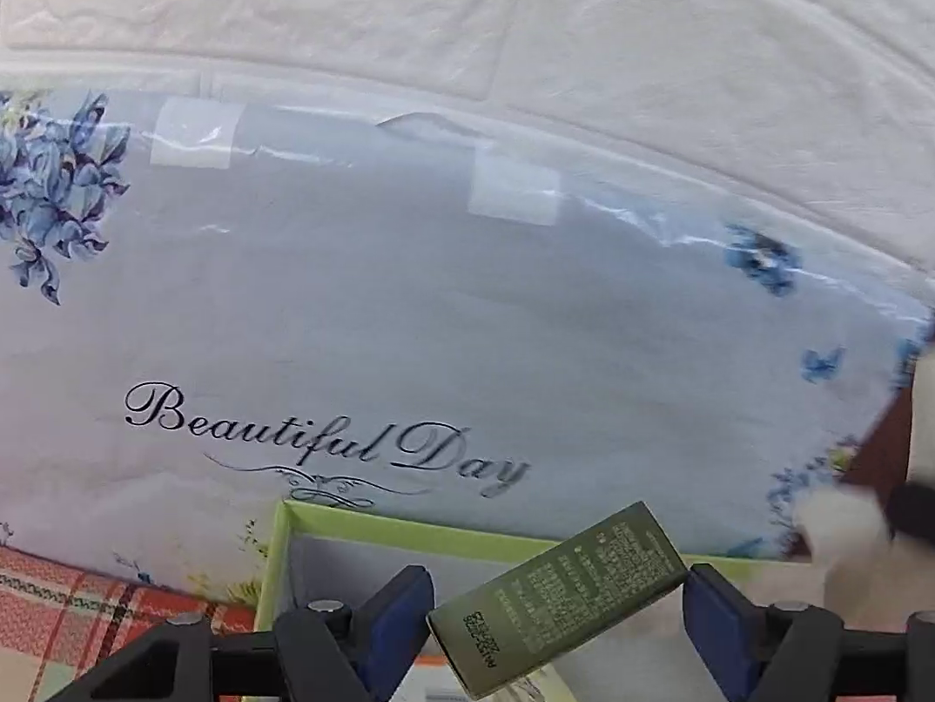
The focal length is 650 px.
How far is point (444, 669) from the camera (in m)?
0.276
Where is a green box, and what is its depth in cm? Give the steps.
Pixel: (608, 570)
Endpoints: (448, 659), (668, 541)
Size in pixels = sqrt((668 - 448)^2 + (659 - 541)^2) = 250 px
Real size ≈ 5.2 cm
Distance from the camera = focal length * real size / size in pixels = 650 * 5.2 / 250 = 13.5 cm
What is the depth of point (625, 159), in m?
0.209
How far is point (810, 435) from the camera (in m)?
0.274
